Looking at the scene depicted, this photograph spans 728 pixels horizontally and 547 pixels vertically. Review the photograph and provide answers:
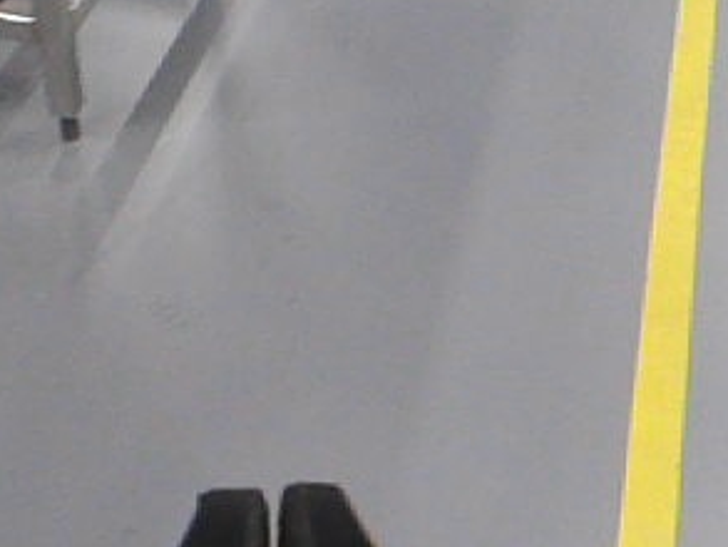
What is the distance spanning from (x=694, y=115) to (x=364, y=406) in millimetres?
746

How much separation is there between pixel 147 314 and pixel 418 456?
1.242 ft

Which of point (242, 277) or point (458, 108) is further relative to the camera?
point (458, 108)

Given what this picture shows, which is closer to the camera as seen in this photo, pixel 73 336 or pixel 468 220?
pixel 73 336

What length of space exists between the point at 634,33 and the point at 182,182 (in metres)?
0.78

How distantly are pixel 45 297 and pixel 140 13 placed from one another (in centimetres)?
63.2

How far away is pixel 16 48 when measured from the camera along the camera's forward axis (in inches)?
73.01

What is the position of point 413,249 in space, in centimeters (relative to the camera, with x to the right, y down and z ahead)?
(6.3, -3.0, 159.3)

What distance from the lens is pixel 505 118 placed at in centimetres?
180.1

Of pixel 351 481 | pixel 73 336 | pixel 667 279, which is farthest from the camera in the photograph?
pixel 667 279

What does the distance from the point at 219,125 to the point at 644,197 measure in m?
0.60

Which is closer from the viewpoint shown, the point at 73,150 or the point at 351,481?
the point at 351,481

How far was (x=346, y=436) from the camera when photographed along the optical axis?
1370 mm

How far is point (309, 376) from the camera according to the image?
143.1cm

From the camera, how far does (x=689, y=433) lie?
55.50 inches

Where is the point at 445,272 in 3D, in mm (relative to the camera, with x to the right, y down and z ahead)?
(103, -2, 1567)

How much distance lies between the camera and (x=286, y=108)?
1.79m

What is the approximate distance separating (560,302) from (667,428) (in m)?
0.21

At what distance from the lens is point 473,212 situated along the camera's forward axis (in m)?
1.65

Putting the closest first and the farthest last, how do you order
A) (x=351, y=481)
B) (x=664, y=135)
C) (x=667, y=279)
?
1. (x=351, y=481)
2. (x=667, y=279)
3. (x=664, y=135)

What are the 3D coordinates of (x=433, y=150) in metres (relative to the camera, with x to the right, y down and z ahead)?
(0.097, -0.173, 1.737)

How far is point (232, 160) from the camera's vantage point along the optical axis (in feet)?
5.58

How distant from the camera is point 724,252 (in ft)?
5.33
